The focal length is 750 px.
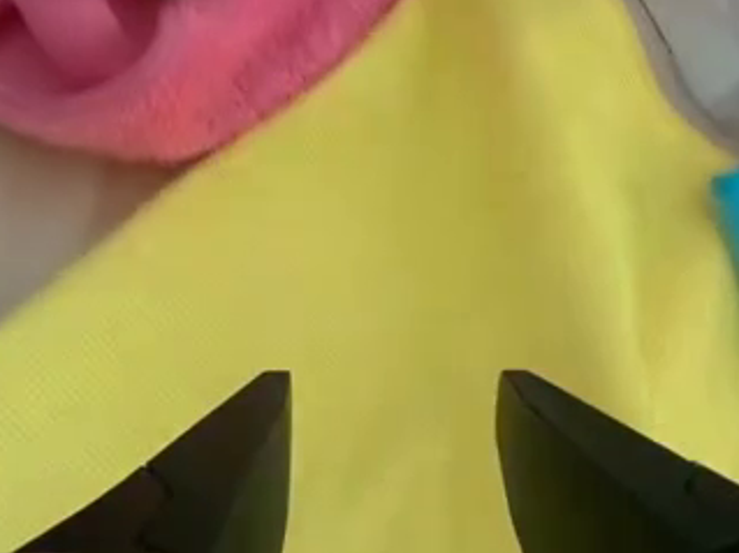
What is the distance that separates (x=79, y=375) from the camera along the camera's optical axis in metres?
0.188

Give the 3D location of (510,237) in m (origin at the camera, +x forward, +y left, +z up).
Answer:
(0.217, -0.040, 0.011)

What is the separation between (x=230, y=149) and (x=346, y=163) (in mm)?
34

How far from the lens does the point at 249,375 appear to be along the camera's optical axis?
199 mm

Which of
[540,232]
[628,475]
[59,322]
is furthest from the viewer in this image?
[540,232]

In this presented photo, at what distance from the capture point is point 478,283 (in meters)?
0.217

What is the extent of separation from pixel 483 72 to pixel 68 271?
0.440ft

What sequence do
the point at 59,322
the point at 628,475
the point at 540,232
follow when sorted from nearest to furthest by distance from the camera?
1. the point at 628,475
2. the point at 59,322
3. the point at 540,232

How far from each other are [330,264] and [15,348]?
0.086 metres

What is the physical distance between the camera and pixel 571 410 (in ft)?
0.305

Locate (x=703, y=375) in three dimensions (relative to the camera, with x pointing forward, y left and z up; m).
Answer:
(0.218, -0.094, -0.028)

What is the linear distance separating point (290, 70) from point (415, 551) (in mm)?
139

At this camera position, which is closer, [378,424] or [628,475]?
[628,475]

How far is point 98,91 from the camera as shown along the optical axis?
7.34 inches

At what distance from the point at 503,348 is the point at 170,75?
0.375 feet

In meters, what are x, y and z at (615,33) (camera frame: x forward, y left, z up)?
(0.243, -0.078, 0.078)

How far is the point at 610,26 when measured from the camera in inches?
9.55

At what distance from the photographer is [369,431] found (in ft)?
0.663

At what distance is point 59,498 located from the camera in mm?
177

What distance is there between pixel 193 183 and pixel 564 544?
0.513 feet

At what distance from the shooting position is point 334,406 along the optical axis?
0.664 feet

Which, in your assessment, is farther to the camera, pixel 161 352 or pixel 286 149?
pixel 286 149

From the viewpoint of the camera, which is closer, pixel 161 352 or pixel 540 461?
pixel 540 461
